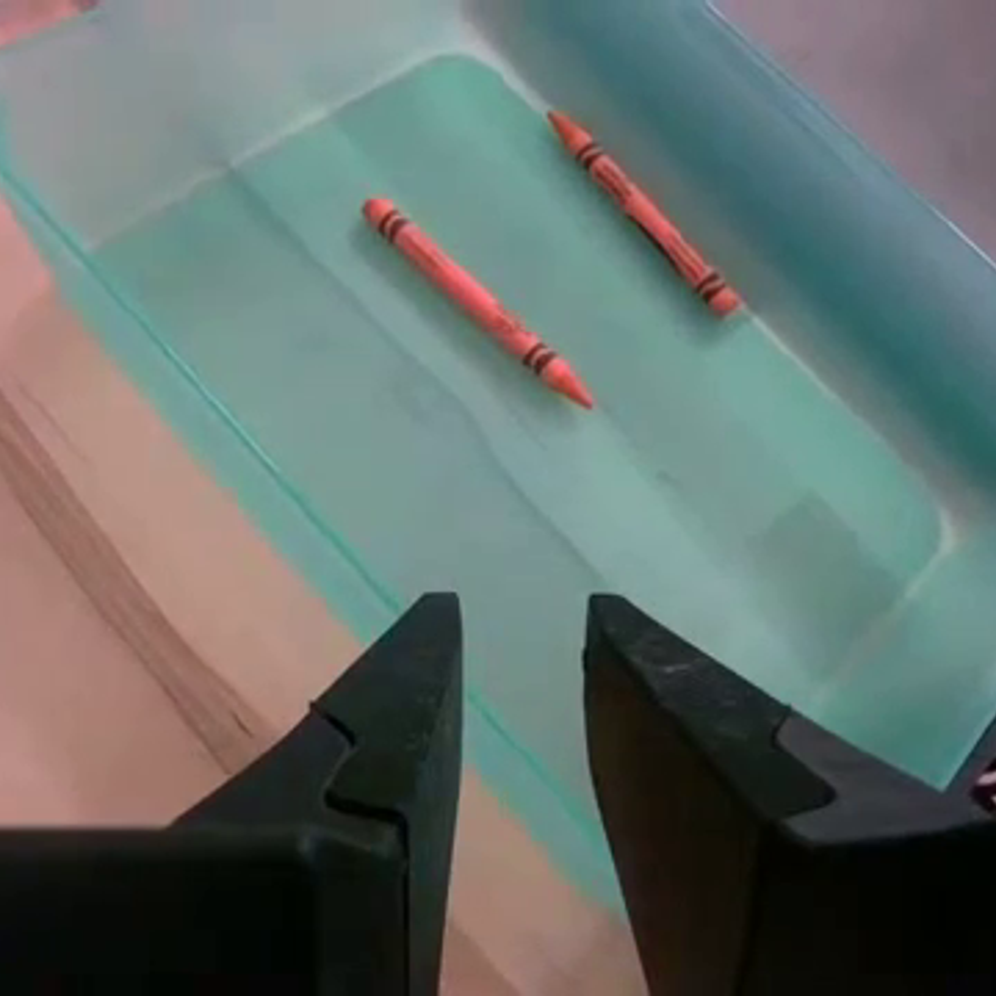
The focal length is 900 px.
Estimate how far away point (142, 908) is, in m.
0.034
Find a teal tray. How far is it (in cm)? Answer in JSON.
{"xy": [856, 474], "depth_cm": 28.1}
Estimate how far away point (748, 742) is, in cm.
7.0
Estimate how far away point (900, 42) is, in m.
1.697
